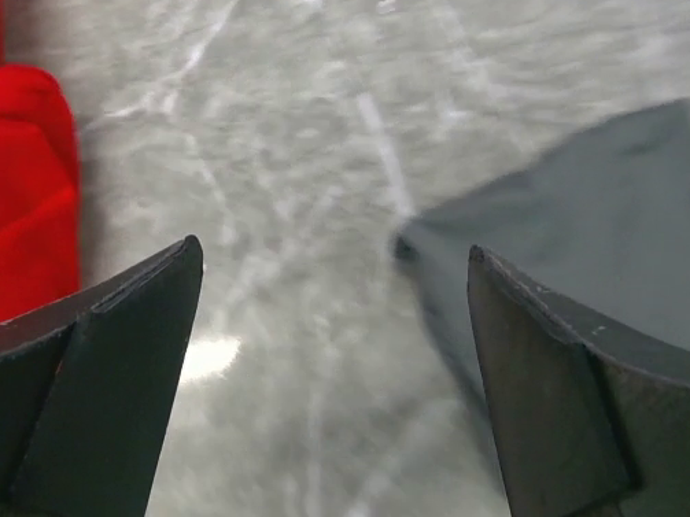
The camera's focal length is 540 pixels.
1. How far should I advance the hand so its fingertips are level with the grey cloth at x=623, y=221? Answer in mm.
roughly 161 mm
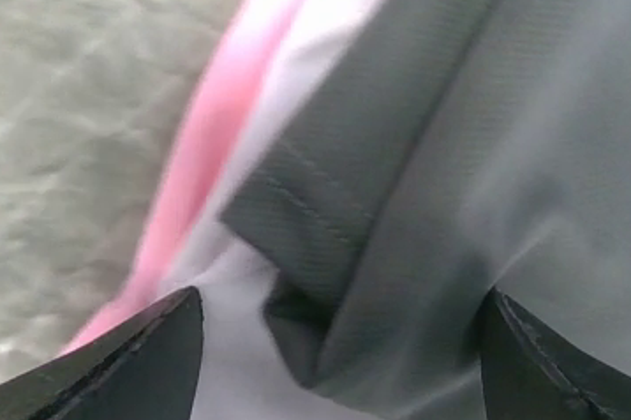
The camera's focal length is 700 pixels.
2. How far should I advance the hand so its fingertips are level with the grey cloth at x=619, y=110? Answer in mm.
roughly 41 mm
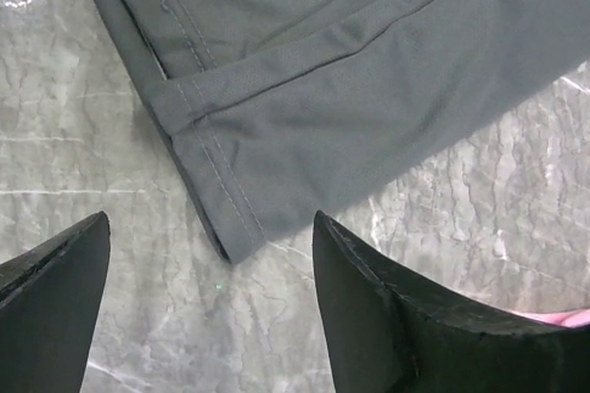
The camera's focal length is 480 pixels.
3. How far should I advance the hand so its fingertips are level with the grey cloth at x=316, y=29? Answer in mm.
roughly 108 mm
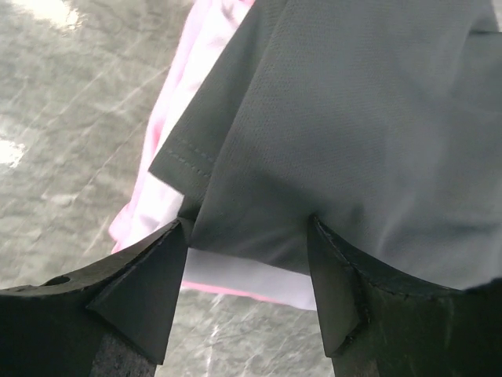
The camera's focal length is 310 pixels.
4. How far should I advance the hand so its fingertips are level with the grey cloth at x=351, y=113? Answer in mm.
roughly 37 mm
